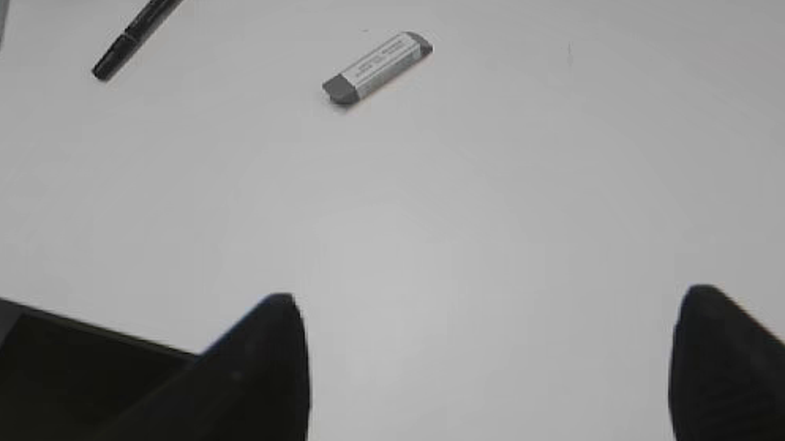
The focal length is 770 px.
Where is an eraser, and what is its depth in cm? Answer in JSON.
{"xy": [408, 48], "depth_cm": 42.2}
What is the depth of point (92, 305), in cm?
35.7
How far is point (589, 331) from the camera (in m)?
0.346
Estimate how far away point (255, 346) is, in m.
0.098
